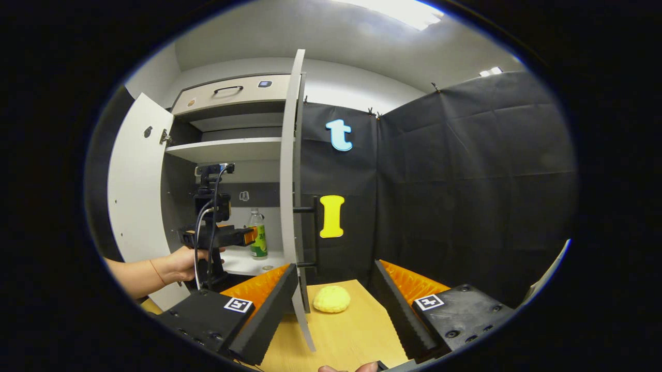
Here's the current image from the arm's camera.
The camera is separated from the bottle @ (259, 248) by 577 millimeters.
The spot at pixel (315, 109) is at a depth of 1218 millimeters.
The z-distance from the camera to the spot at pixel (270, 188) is 767 millimeters.
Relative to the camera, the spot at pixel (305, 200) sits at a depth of 1116 millimeters.
